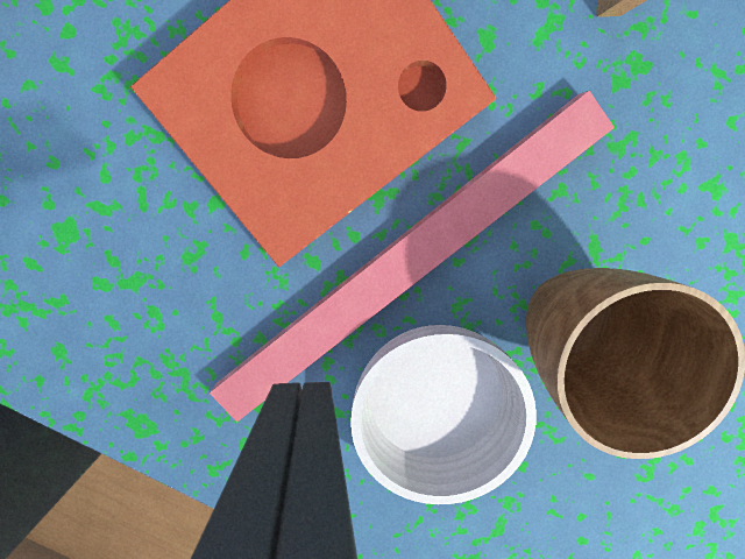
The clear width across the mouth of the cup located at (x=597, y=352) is 51mm.
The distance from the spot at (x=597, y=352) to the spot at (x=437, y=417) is 70mm.
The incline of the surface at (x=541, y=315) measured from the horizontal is 82°.
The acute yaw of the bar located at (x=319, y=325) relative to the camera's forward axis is 54°.
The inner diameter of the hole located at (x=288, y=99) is 41mm.
